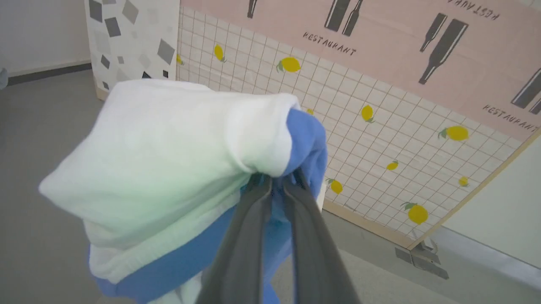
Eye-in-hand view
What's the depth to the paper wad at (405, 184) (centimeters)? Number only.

not found

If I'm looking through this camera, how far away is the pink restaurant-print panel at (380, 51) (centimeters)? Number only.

62.8

